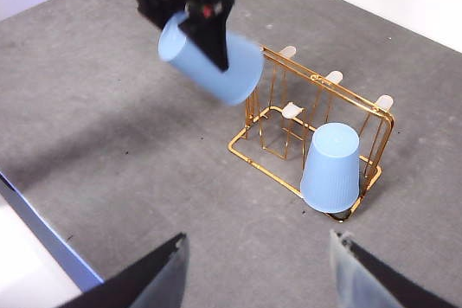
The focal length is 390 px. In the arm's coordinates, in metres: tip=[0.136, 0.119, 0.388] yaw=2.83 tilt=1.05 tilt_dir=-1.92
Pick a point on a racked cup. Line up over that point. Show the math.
Racked cup: pixel (330, 170)
Going straight down, the gripper lands: below the image
Gap right in the image ≈ 0.093 m
Gap up in the image ≈ 0.224 m
Image right, in the arm's axes = (cos(yaw), sin(yaw)) = (cos(2.83), sin(2.83)) = (-0.952, 0.307)
Image up, in the arm's axes = (-sin(yaw), cos(yaw)) = (-0.307, -0.952)
Move = gap right × image right + gap up × image up = 0.093 × (-0.952, 0.307) + 0.224 × (-0.307, -0.952) = (-0.157, -0.185) m
Target = tip + move = (0.136, 0.119) + (-0.157, -0.185) = (-0.021, -0.066) m
Distance to move = √((-0.157)² + (-0.185)²) = 0.243 m
Lined up before the move (within 0.02 m)? 0.243 ≥ 0.02, so no
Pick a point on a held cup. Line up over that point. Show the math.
Held cup: pixel (234, 78)
Going straight down, the gripper lands: below the image
Gap right in the image ≈ -0.028 m
Gap up in the image ≈ 0.318 m
Image right, in the arm's axes = (cos(yaw), sin(yaw)) = (cos(2.83), sin(2.83)) = (-0.952, 0.307)
Image up, in the arm's axes = (-sin(yaw), cos(yaw)) = (-0.307, -0.952)
Move = gap right × image right + gap up × image up = -0.028 × (-0.952, 0.307) + 0.318 × (-0.307, -0.952) = (-0.071, -0.311) m
Target = tip + move = (0.136, 0.119) + (-0.071, -0.311) = (0.065, -0.192) m
Distance to move = √((-0.071)² + (-0.311)²) = 0.319 m
Lined up before the move (within 0.02 m)? 0.319 ≥ 0.02, so no
